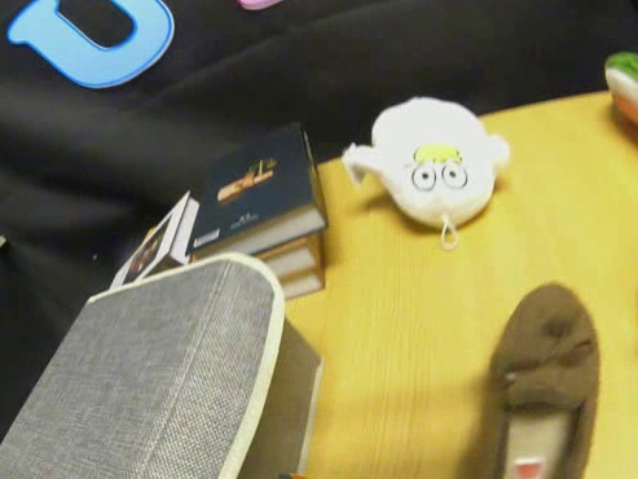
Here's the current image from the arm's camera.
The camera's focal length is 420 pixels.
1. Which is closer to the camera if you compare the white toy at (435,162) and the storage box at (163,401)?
Looks like the storage box.
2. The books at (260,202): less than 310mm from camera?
no
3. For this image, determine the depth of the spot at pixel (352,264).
About 54.6cm.
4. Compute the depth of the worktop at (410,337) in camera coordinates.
40.9cm or so.
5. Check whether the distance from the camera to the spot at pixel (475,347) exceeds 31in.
no
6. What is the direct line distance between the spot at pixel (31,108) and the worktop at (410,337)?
That's roughly 91.1cm.
